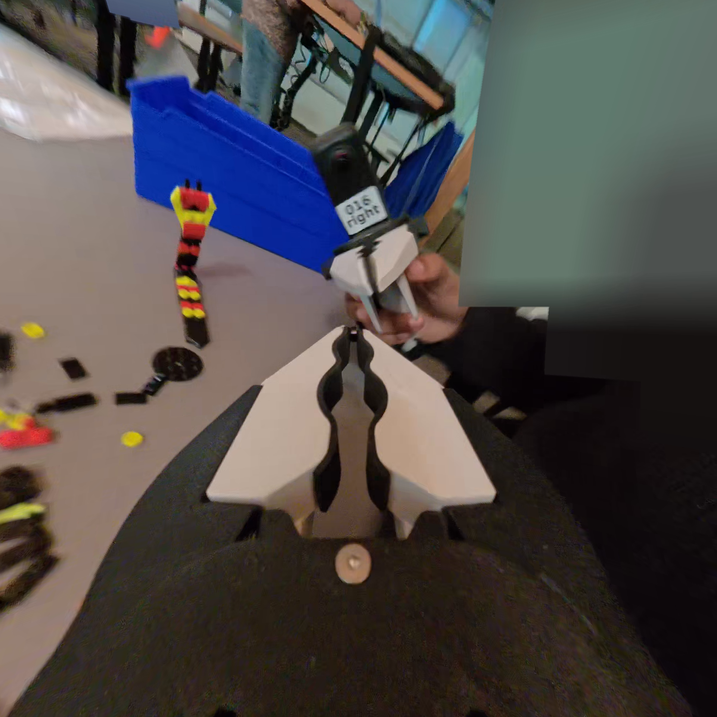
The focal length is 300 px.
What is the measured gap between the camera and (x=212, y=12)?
4.617 meters

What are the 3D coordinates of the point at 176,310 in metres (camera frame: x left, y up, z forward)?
(0.155, 0.041, 0.256)

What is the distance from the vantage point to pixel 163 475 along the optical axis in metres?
0.068

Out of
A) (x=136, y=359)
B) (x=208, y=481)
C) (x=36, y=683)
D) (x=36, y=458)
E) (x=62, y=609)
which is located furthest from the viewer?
(x=136, y=359)

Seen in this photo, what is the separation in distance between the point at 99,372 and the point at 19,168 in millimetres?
252

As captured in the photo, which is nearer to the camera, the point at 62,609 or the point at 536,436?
the point at 62,609

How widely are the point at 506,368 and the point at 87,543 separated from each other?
384 mm

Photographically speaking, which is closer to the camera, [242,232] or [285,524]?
[285,524]

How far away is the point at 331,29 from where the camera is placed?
1206 mm

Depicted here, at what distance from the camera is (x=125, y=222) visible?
300mm

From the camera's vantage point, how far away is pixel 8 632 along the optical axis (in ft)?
0.360

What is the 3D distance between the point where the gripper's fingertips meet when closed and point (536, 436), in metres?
0.208

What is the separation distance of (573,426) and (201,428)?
0.283 meters

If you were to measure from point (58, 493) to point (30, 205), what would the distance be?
0.852 feet

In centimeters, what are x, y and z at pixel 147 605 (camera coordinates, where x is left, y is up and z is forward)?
(3.2, -3.7, 4.5)

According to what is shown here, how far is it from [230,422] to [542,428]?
0.904 ft

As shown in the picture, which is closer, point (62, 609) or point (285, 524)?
point (285, 524)

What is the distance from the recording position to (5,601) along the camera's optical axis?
0.364 ft

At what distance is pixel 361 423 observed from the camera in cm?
27.9

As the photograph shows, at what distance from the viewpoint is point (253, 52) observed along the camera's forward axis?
169.2 cm

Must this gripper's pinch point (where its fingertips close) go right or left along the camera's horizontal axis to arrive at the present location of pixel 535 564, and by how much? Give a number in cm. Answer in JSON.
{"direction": "right", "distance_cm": 3.2}

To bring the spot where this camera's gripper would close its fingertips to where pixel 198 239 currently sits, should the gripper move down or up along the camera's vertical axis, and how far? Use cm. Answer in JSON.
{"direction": "up", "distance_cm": 9.1}

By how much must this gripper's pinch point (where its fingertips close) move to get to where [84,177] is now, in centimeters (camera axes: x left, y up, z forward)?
(28.9, 17.6, 16.4)

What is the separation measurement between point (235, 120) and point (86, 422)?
493 millimetres

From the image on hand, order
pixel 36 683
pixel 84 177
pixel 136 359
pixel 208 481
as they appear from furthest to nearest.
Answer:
pixel 84 177
pixel 136 359
pixel 208 481
pixel 36 683

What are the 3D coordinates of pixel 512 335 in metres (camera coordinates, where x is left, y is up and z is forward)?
(-0.175, 0.026, 0.341)

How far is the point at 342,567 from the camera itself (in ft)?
0.165
